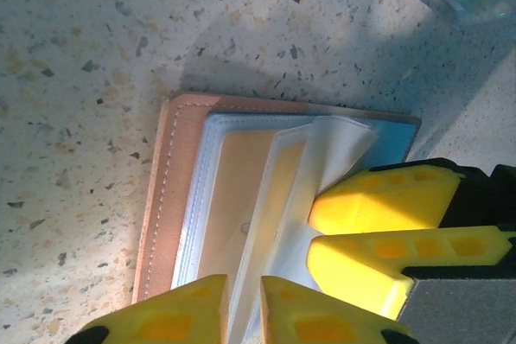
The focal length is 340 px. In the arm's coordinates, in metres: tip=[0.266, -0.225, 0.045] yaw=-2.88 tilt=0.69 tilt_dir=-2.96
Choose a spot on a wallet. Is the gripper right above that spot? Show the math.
Wallet: pixel (242, 165)
Spot straight below the gripper: (186, 236)
Error right in the image: about 0.024 m
Error up in the image: about 0.019 m
Image right, in the arm's axes = (cos(yaw), sin(yaw)) = (cos(-2.88), sin(-2.88)) = (-0.966, -0.259)
Image up, in the arm's axes = (-sin(yaw), cos(yaw)) = (0.259, -0.966)
Move = error right * image right + error up * image up = 0.024 * (-0.966, -0.259) + 0.019 * (0.259, -0.966) = (-0.018, -0.025) m
Target = tip + move = (0.266, -0.225) + (-0.018, -0.025) = (0.248, -0.250) m
Distance to move = sqrt((-0.018)^2 + (-0.025)^2) = 0.031 m
Lined up (within 0.02 m)? 0.031 >= 0.02, so no
